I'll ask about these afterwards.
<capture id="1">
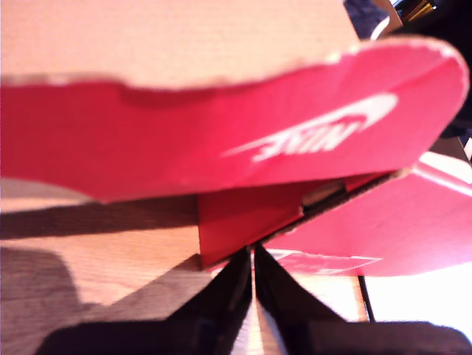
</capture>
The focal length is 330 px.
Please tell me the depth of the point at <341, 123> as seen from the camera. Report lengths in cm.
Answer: Roughly 7.4 centimetres
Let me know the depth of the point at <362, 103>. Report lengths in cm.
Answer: Roughly 7.0 centimetres
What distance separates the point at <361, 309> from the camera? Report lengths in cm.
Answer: Roughly 24.1 centimetres
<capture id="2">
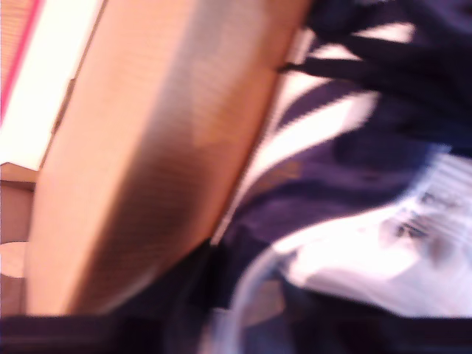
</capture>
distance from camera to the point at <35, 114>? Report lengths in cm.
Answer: Roughly 26.1 centimetres
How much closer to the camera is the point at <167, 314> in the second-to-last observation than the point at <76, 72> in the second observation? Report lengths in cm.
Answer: 10.8 centimetres
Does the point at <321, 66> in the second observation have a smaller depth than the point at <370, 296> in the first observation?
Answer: Yes
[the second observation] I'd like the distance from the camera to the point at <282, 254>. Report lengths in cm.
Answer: Roughly 10.3 centimetres
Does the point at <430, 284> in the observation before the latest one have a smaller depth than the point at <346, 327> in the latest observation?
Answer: No
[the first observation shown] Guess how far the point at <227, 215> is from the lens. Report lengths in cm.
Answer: Roughly 15.6 centimetres
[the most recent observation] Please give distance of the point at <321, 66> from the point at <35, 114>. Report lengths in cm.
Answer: Roughly 23.9 centimetres
